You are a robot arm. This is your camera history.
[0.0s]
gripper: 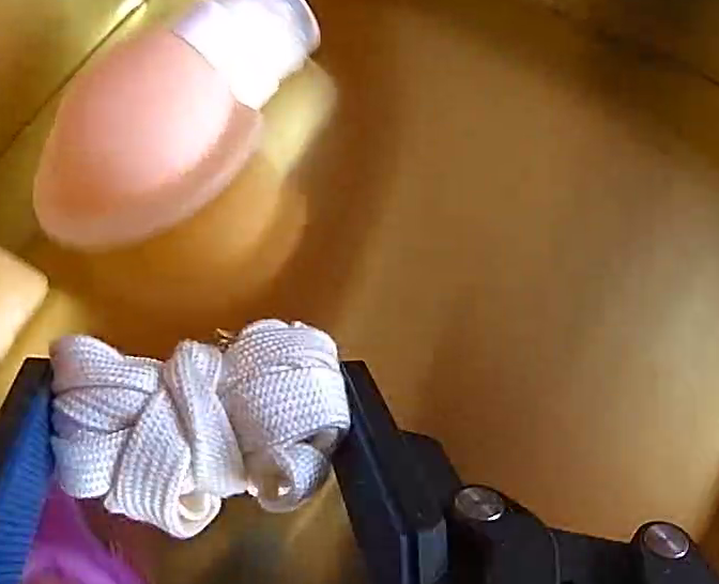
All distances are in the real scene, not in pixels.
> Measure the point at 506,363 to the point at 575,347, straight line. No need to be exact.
0.02 meters
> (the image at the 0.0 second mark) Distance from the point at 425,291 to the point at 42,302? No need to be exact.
0.11 meters
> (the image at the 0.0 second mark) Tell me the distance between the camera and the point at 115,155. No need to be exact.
0.16 meters
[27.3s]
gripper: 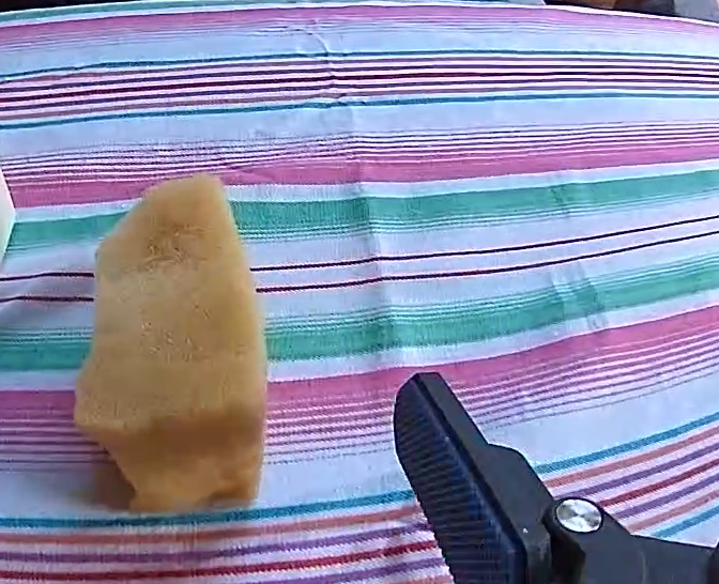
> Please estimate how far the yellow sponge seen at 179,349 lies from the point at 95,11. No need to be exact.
0.22 meters
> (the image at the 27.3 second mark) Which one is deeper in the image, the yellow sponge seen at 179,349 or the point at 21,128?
The point at 21,128
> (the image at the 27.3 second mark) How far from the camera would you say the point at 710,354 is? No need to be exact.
0.22 meters
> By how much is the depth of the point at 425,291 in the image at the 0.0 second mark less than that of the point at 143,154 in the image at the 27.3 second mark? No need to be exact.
0.05 meters
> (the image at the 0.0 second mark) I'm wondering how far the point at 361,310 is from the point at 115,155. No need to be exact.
0.08 meters
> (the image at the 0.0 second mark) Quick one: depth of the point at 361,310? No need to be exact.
0.18 meters
